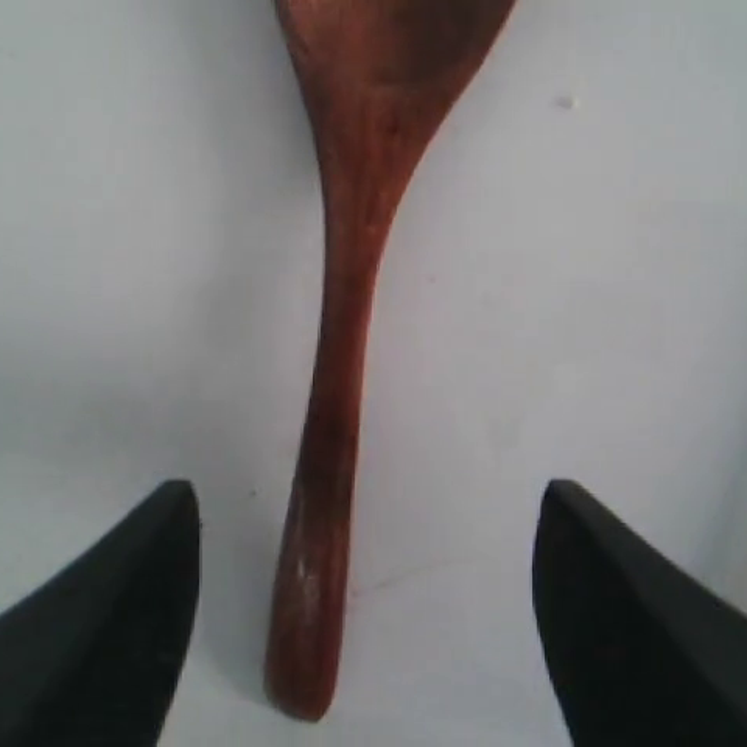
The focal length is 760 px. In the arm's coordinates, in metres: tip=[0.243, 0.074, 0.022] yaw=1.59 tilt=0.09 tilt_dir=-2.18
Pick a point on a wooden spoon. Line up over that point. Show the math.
Wooden spoon: pixel (346, 358)
Where the gripper would land: (380, 454)
Offset right in the picture: about -0.006 m
Offset up in the picture: about 0.023 m
Picture right, in the arm's axes = (cos(yaw), sin(yaw)) = (cos(1.59), sin(1.59)) = (-0.019, 1.000)
Picture up, in the arm's axes = (-sin(yaw), cos(yaw)) = (-1.000, -0.019)
Move = offset right * picture right + offset up * picture up = -0.006 * (-0.019, 1.000) + 0.023 * (-1.000, -0.019) = (-0.023, -0.006) m
Target = tip + move = (0.243, 0.074) + (-0.023, -0.006) = (0.220, 0.068) m
Distance to move = sqrt((-0.023)^2 + (-0.006)^2) = 0.024 m
Lined up before moving (within 0.02 m)? 0.024 >= 0.02, so no
